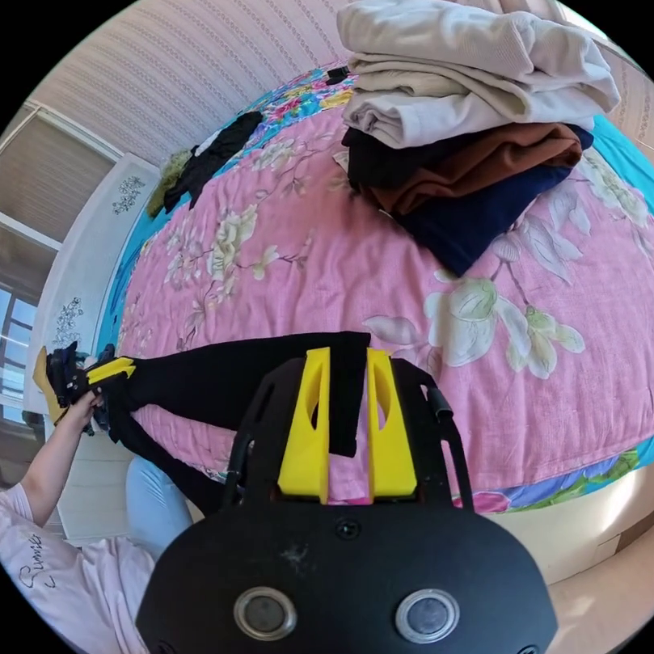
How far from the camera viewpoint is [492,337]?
17.0 cm

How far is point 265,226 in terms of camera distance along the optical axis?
0.379m

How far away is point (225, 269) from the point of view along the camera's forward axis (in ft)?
1.336

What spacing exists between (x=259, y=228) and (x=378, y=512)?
1.426ft

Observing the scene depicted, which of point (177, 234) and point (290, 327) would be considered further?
point (177, 234)

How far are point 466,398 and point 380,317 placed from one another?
0.114m

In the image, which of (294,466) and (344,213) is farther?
(344,213)

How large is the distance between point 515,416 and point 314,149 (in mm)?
546

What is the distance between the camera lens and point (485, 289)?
18.0 cm

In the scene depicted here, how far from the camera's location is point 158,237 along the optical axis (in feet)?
2.455

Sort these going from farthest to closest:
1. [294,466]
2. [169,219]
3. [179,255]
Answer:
1. [169,219]
2. [179,255]
3. [294,466]

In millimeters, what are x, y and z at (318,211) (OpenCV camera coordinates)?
(-15, -175, 323)

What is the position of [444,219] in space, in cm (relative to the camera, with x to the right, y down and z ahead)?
(11.5, -11.1, 19.7)

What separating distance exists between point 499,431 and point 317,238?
309mm

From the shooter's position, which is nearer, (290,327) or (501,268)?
(501,268)

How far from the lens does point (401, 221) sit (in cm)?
23.2

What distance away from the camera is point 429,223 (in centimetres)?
20.8

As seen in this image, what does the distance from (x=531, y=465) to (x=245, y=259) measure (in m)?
0.473

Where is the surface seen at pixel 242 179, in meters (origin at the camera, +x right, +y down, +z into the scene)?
(-0.227, -0.387, 0.509)

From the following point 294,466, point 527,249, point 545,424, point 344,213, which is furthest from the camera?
point 344,213

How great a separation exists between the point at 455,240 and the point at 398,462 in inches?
8.41

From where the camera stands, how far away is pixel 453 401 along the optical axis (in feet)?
0.562

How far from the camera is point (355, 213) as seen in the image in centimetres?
29.2
